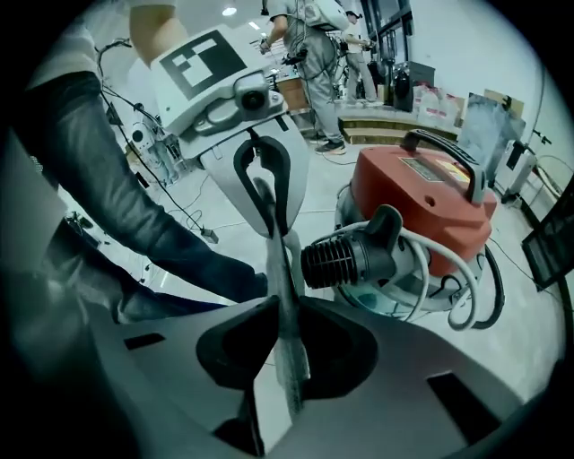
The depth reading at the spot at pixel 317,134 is 127.9cm.
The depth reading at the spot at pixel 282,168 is 11.9cm.
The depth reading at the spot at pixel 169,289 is 64.9cm.
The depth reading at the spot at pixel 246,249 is 71.4cm.
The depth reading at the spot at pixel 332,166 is 100.0cm.
